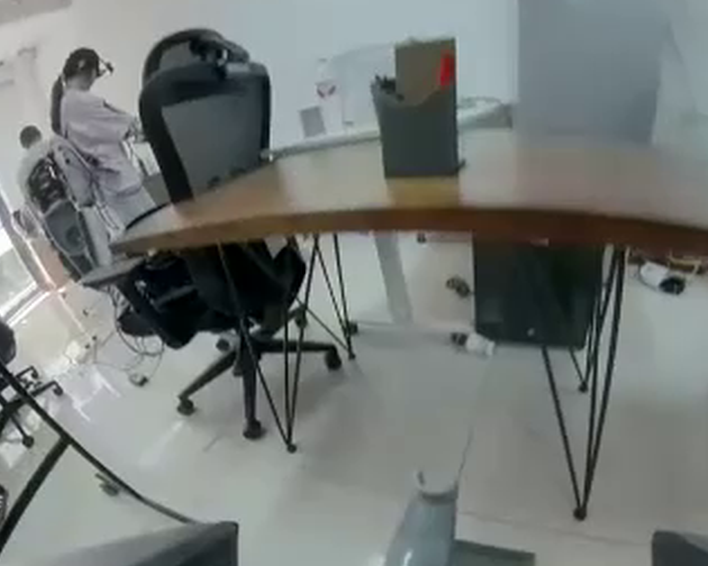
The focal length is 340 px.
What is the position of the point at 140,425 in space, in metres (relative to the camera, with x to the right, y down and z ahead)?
(-0.930, 0.542, 1.307)

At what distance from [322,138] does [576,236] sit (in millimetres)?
887

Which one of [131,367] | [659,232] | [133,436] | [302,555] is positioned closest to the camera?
[659,232]

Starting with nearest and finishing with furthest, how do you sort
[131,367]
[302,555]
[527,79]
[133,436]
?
[302,555]
[527,79]
[133,436]
[131,367]

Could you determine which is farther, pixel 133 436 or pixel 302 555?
pixel 133 436

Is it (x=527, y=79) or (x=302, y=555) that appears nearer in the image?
(x=302, y=555)

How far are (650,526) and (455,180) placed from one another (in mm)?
891

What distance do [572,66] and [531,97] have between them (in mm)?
182

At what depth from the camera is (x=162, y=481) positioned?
1025 mm

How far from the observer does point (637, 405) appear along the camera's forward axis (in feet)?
2.532

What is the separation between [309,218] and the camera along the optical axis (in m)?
0.386

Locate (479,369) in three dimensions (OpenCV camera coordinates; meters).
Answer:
(0.434, 0.295, 1.099)

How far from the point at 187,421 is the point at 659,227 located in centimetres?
150.3

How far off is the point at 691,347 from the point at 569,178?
1229 mm

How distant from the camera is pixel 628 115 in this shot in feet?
3.189

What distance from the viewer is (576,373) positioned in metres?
0.952

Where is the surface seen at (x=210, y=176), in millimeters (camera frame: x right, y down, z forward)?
(-358, -269, 867)

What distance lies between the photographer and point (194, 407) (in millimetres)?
1312

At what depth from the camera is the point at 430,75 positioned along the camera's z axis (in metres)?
0.395

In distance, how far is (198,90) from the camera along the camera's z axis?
780 millimetres

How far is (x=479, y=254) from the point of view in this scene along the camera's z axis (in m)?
1.071

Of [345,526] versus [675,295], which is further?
[675,295]

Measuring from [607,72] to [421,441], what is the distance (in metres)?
1.408
